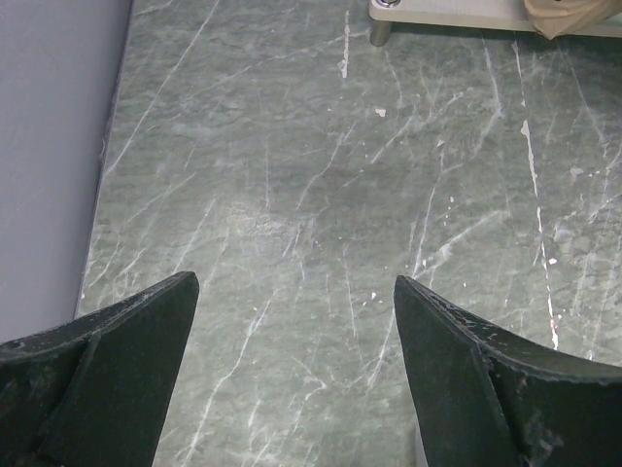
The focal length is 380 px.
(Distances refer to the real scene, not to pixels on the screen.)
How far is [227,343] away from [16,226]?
221mm

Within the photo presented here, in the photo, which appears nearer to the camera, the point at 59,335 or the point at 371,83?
the point at 59,335

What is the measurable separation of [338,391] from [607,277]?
32.2 cm

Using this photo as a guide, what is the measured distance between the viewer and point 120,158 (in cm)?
44.1

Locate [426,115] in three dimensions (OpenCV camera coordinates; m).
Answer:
(0.142, -0.147, 0.463)

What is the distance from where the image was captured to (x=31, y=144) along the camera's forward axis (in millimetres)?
351

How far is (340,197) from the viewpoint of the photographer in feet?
1.422

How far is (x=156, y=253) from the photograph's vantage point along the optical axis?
0.414 m

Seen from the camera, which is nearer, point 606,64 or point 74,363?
point 74,363

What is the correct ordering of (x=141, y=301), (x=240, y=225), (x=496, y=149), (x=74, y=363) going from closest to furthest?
(x=74, y=363)
(x=141, y=301)
(x=240, y=225)
(x=496, y=149)

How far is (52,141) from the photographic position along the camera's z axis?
1.241 feet

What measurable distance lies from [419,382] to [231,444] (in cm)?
31.0

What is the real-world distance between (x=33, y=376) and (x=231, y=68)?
1.558 ft

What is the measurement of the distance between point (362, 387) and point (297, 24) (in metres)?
0.448

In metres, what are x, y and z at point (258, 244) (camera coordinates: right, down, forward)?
(-0.057, 0.009, 0.418)

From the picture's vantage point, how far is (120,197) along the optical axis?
0.429 m

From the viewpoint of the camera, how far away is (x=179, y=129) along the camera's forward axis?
0.452 metres

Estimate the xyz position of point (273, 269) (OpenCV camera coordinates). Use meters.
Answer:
(-0.039, 0.035, 0.412)

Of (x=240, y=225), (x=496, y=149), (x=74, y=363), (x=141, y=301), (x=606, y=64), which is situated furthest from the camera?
(x=606, y=64)

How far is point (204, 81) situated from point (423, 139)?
27.7 cm

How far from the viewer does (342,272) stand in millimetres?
412

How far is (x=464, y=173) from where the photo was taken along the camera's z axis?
444mm

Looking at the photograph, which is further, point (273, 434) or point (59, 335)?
point (273, 434)
